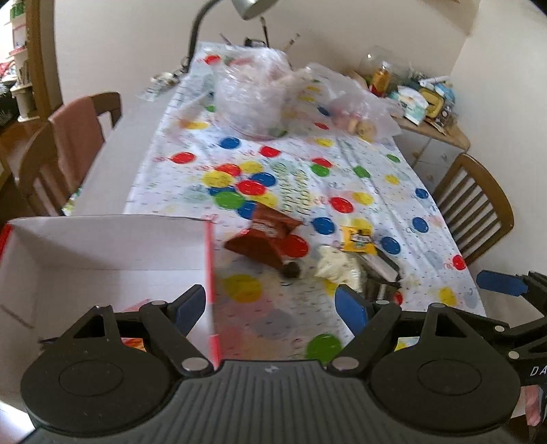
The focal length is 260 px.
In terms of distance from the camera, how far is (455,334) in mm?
65

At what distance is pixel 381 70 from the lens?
76.9cm

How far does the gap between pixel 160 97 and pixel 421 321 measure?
0.79m

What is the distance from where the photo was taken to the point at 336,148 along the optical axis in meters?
0.61

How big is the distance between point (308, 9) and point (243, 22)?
0.25 m

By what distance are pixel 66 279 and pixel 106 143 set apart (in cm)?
34.0

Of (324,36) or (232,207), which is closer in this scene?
(232,207)

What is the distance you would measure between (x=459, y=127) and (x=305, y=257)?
120.8 centimetres

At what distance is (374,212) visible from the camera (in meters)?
0.49

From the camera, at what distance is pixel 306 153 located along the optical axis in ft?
1.85

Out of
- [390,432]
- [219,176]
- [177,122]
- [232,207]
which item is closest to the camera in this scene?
[390,432]

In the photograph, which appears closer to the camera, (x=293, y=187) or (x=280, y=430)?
(x=280, y=430)

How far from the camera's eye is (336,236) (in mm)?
427

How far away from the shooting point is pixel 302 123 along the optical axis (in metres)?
0.66

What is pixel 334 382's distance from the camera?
5.3cm

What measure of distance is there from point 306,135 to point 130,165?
0.42 metres

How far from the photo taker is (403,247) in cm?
44.6

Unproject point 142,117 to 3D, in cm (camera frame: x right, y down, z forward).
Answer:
(-32.6, -28.0, 55.1)

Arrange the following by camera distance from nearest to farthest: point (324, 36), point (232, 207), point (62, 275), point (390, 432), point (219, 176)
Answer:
1. point (390, 432)
2. point (62, 275)
3. point (232, 207)
4. point (219, 176)
5. point (324, 36)

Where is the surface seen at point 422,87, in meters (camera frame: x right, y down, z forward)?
(0.679, -0.630, 0.874)

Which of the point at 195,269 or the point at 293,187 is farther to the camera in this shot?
the point at 293,187

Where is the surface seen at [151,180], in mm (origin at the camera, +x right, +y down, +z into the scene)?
(-215, -85, 423)

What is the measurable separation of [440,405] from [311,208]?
1.406 ft
